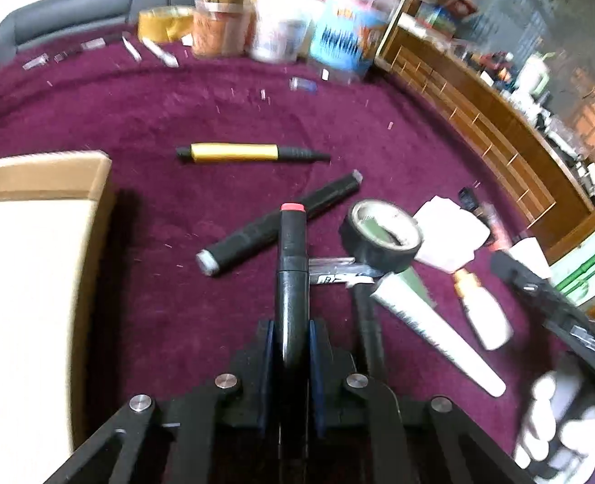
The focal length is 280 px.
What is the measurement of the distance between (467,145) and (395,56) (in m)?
1.09

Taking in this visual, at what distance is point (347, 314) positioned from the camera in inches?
6.49

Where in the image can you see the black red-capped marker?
(292, 268)

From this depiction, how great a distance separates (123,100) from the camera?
0.22 meters

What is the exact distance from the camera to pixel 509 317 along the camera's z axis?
0.698ft

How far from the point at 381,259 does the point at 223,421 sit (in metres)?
0.14

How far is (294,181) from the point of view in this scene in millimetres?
215

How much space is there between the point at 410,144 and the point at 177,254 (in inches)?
11.79

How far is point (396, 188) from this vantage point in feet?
0.83

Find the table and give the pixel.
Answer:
(151, 109)

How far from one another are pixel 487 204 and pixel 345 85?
25.5 cm

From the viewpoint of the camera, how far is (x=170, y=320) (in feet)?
0.43

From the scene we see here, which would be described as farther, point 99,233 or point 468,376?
point 468,376

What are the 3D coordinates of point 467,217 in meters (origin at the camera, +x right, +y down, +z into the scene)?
(0.162, -0.025, 0.229)

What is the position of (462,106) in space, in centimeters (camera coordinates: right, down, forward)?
(60.2, -50.0, 80.1)

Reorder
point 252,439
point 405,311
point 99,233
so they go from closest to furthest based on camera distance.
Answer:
point 252,439 < point 99,233 < point 405,311

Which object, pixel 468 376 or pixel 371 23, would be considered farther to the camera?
pixel 371 23

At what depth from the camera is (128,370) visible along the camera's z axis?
10.9cm

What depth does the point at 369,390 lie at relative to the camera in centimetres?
7.0
